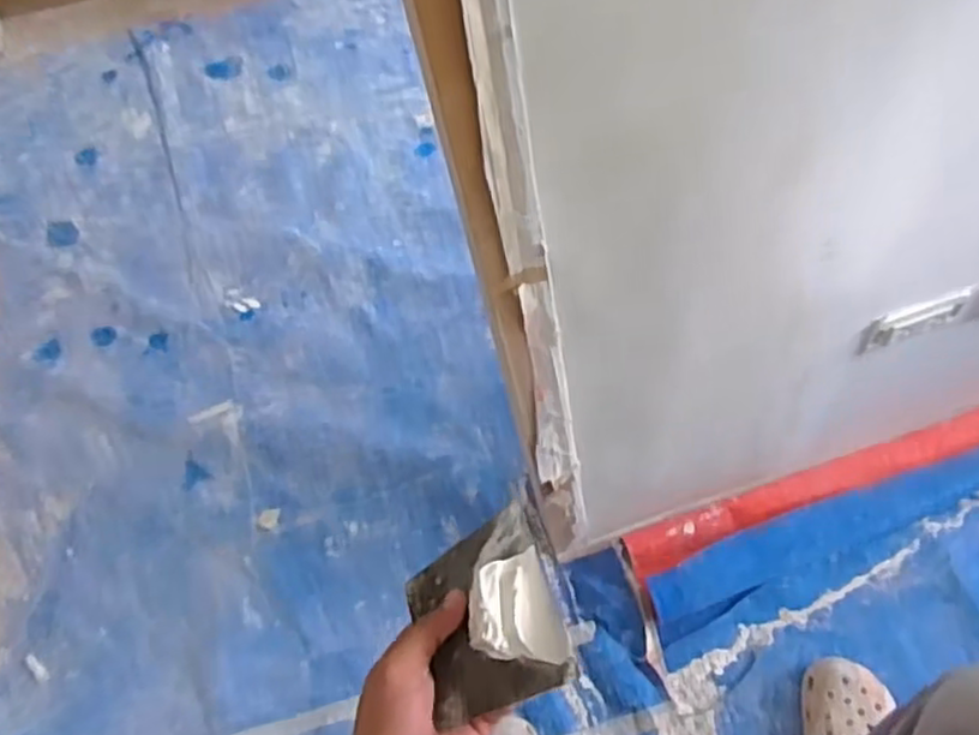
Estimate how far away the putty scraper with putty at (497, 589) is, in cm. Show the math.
Edge pixels: (465, 537), (515, 708)
True size ≈ 11.1 cm
Apparent size = √((515 - 465)² + (708 - 537)²) = 178 px
Focal length ≈ 840 px
Depth = focal length · true size / apparent size = 840 · 11.1 / 178 = 52.4 cm
